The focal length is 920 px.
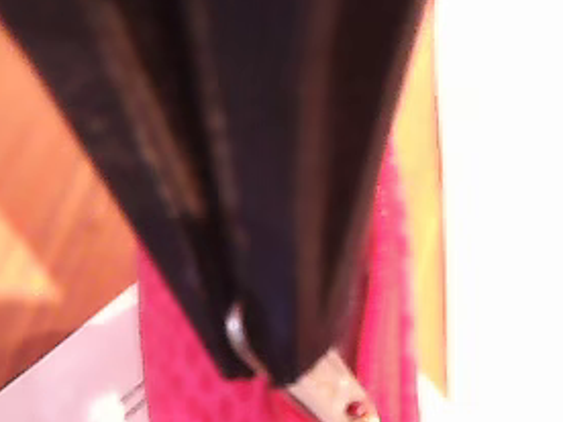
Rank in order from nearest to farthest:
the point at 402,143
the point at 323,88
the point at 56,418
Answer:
the point at 323,88
the point at 56,418
the point at 402,143

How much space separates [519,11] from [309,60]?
357mm

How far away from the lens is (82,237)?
1.058ft

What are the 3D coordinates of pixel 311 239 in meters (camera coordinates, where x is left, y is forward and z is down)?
(-0.003, 0.092, 0.003)

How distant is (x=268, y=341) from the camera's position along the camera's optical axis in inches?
3.83

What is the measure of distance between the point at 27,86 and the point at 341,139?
0.264 meters

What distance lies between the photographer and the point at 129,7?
0.268ft

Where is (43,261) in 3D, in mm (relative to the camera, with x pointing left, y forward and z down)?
(79, 316, 17)

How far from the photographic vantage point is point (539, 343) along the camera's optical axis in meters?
0.366

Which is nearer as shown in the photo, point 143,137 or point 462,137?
point 143,137

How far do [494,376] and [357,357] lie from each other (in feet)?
0.832

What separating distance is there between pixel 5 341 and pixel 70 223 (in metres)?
0.046

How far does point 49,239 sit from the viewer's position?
1.047ft

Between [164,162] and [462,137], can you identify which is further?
[462,137]

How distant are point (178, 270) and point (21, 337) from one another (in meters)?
0.227

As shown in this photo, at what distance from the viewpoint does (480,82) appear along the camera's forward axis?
0.396m

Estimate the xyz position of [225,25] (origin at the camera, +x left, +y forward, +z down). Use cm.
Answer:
(0.4, 7.8, -1.5)

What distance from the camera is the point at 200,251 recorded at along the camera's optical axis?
0.092 meters

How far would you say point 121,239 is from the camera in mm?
326

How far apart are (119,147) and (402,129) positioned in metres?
0.295

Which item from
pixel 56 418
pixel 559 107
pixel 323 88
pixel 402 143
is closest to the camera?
pixel 323 88

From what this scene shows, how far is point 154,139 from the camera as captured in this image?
86mm
